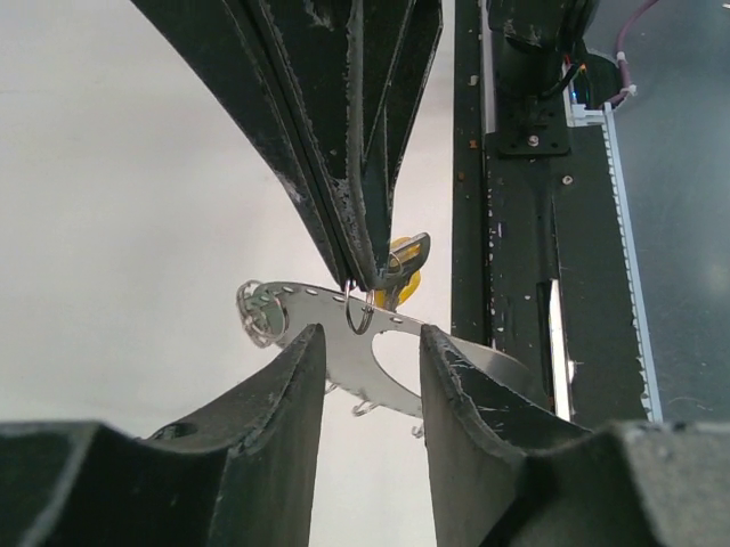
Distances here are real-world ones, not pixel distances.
Q: distance between pixel column 496, row 56 and pixel column 621, row 231? Use a full sentence.
A straight line from pixel column 496, row 56 to pixel column 621, row 231 would be 24.5 cm long.
Next: pixel column 496, row 56 or pixel column 621, row 231, which is closer to the camera? Use a full sentence.
Between pixel column 496, row 56 and pixel column 621, row 231, the lens is nearest to pixel column 621, row 231.
What distance separates pixel column 384, row 31 from the camera? Use a full sentence.
Relative to the camera, pixel column 384, row 31 sits at a depth of 11.3 cm.
How far is pixel column 384, row 31 from pixel column 502, row 300? Use a full sentence.
A straight line from pixel column 384, row 31 to pixel column 502, row 300 would be 34.7 cm long.
Distance from pixel column 459, row 143 to pixel column 275, row 488? Use a full sentence.
The Euclidean distance from pixel column 275, row 488 to pixel column 459, row 143 measures 50.2 cm.
For this image, is the camera closer to pixel column 502, row 300 or not, when compared with pixel column 602, row 89? Write 1 for yes and 0 for no.
1
Tell me the distance from the camera to pixel column 459, row 143. Use a full sentence.
Looking through the camera, pixel column 459, row 143 is about 52.8 cm away.
